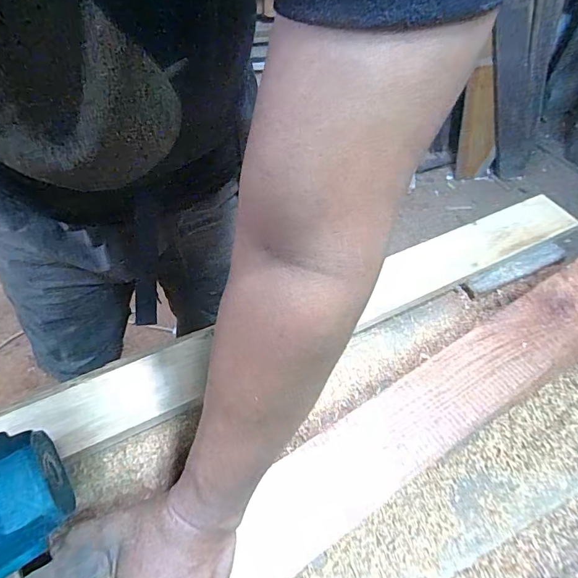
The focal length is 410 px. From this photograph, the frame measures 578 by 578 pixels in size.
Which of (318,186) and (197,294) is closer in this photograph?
(318,186)

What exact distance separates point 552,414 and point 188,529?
473mm

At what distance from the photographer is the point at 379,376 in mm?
566

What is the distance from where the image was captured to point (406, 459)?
42.4 centimetres

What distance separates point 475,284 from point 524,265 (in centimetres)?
10.2

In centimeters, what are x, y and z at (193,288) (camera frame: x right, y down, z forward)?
(-12.2, -0.2, 51.0)

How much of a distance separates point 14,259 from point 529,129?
197.0 cm

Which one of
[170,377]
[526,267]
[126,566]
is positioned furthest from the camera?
[526,267]

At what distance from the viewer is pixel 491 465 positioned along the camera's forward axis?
0.51m

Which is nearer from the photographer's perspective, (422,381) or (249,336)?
(249,336)

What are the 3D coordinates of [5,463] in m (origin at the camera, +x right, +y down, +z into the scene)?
(-0.196, 0.120, 0.280)

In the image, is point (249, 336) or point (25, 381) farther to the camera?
point (25, 381)

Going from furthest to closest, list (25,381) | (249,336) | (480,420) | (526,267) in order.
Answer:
(25,381), (526,267), (480,420), (249,336)

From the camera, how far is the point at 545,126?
1741 millimetres

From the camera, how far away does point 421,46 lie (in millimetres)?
151

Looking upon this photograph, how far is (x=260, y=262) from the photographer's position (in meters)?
0.22

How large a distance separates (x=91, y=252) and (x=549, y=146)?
75.36 inches

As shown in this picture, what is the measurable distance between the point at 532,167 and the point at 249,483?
1832mm

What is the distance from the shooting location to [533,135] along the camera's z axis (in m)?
1.73

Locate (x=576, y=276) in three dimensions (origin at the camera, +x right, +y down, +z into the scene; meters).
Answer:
(0.395, -0.018, 0.578)

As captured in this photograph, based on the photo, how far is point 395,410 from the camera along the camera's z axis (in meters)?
0.45

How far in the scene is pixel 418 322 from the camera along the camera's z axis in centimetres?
62.3

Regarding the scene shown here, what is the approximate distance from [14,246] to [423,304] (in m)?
0.57
